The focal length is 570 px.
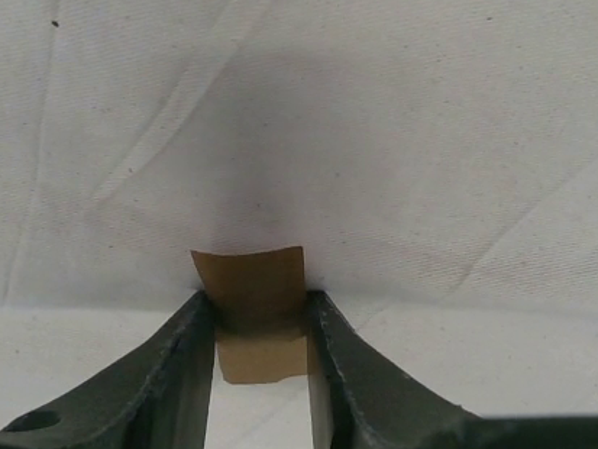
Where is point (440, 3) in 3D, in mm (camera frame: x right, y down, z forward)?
(25, -39, 99)

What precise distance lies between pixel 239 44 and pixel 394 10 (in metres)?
0.029

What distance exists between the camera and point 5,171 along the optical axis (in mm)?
121

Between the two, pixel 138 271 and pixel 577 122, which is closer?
pixel 577 122

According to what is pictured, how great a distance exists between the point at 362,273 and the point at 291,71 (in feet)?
0.182

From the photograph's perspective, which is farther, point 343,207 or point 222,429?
point 222,429

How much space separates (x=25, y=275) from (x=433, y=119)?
105 mm

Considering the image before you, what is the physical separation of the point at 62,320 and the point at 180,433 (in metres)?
0.071

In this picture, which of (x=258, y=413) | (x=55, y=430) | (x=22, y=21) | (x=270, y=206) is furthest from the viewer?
(x=258, y=413)

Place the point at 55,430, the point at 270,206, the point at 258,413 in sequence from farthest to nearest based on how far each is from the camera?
the point at 258,413 → the point at 270,206 → the point at 55,430

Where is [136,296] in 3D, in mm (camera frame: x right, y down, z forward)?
(-41, 18, 144)

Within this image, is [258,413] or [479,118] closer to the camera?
[479,118]

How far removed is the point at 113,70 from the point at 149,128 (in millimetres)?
14

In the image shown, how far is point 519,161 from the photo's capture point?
120 millimetres

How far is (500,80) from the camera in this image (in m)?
0.109

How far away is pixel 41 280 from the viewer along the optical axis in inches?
5.54

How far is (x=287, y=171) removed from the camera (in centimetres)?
12.1

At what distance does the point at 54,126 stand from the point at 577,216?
4.58 inches

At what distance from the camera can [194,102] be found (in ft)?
0.364

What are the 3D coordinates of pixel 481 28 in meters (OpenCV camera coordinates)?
(0.033, -0.036, 0.102)

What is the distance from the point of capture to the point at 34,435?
0.063 m

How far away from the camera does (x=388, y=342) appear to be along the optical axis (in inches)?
6.15

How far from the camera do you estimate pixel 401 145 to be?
0.385ft
